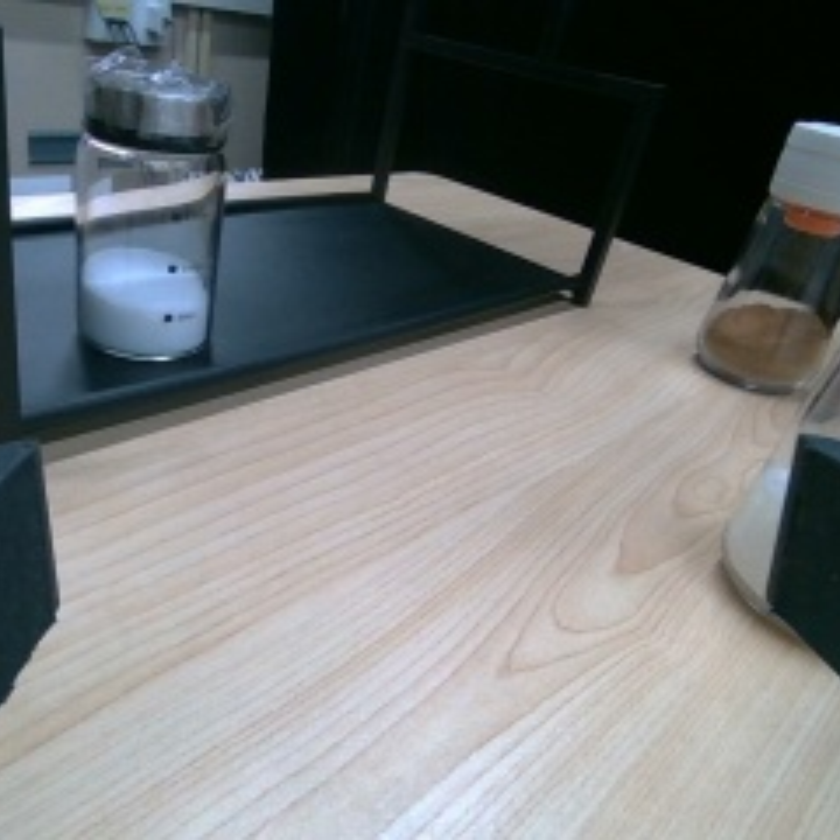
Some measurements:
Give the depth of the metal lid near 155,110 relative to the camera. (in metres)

0.29

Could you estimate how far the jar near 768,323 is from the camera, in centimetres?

42

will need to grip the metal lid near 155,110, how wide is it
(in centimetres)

3

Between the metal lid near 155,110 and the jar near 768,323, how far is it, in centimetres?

35

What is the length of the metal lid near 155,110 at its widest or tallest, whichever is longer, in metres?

0.06

